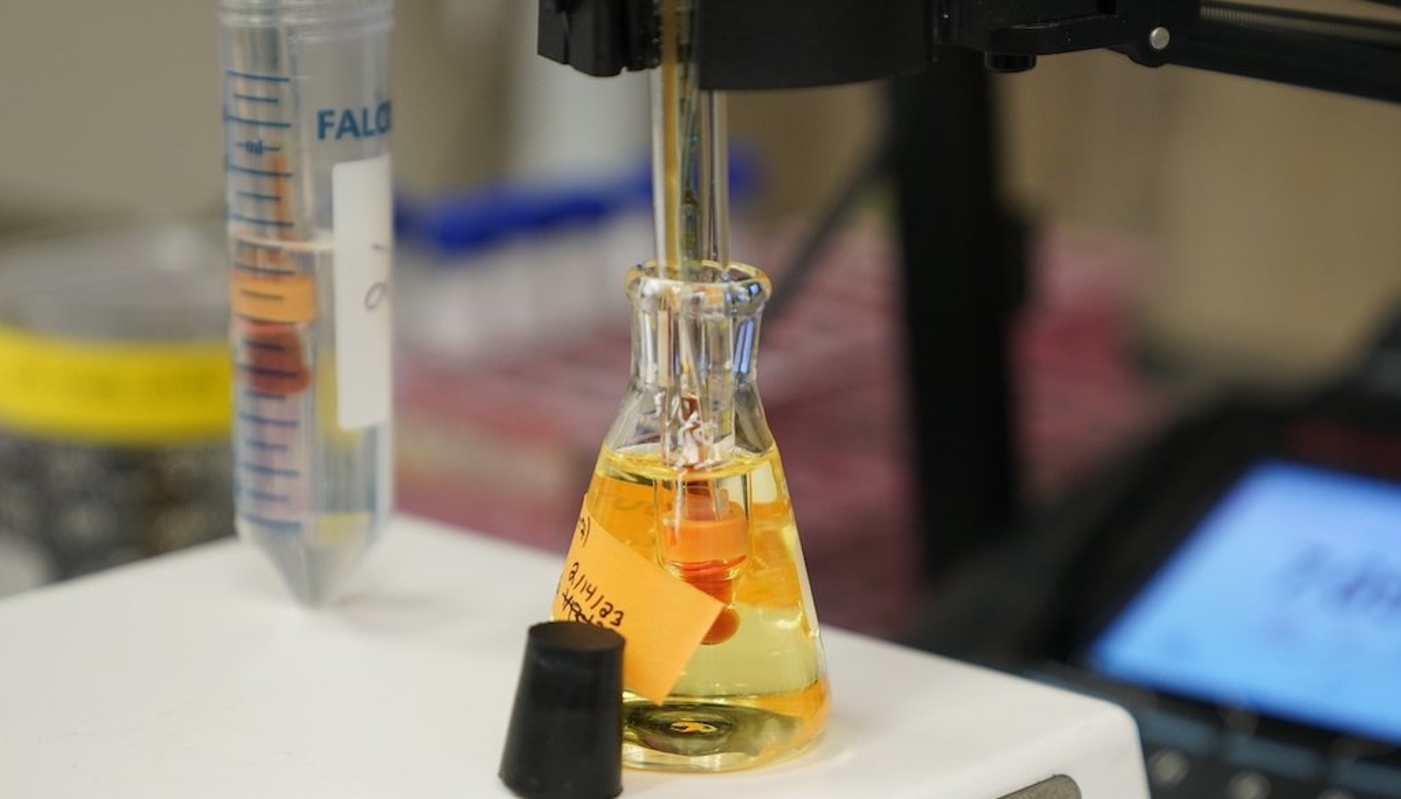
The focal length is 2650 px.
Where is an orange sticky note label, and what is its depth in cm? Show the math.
Pixel: (634, 608)
Endpoints: (572, 545), (687, 661)
Apparent size = √((687 − 572)² + (661 − 545)²) = 163 px
Physical size ≈ 2.7 cm
Depth = focal length × physical size ÷ apparent size = 2650 × 2.7 ÷ 163 = 43.9 cm
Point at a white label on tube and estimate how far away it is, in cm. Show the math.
Pixel: (361, 290)
Endpoints: (361, 428), (364, 159)
Apparent size = √((364 − 361)² + (428 − 159)²) = 269 px
Physical size ≈ 5.0 cm
Depth = focal length × physical size ÷ apparent size = 2650 × 5.0 ÷ 269 = 49.3 cm
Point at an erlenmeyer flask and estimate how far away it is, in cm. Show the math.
Pixel: (710, 524)
Endpoints: (677, 281), (744, 764)
Apparent size = √((744 − 677)² + (764 − 281)²) = 488 px
Physical size ≈ 8.0 cm
Depth = focal length × physical size ÷ apparent size = 2650 × 8.0 ÷ 488 = 43.4 cm
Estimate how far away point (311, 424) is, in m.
0.49
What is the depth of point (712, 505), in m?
0.43
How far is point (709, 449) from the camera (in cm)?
43.6
